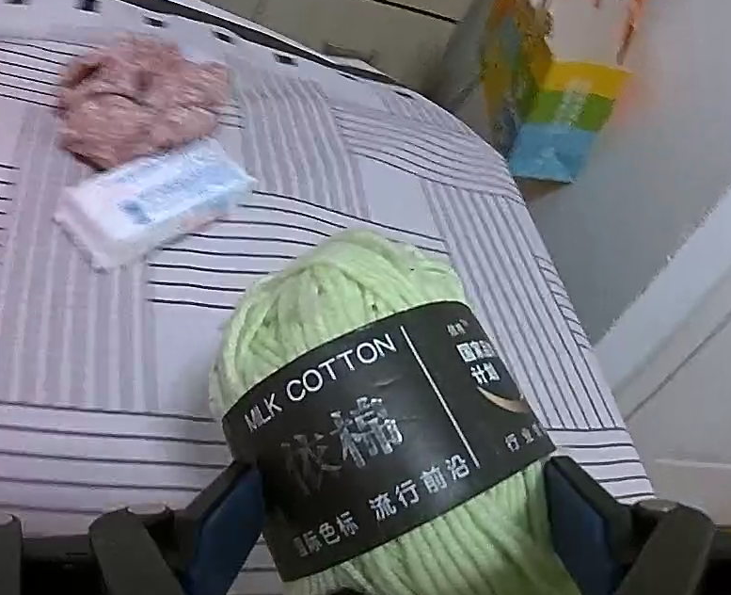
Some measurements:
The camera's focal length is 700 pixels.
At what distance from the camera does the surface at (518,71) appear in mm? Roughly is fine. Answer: 810 mm.
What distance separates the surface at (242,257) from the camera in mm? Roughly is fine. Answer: 345 mm.
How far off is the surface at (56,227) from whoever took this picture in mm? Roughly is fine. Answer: 309 mm.
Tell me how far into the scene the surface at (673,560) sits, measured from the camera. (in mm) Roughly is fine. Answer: 81 mm.
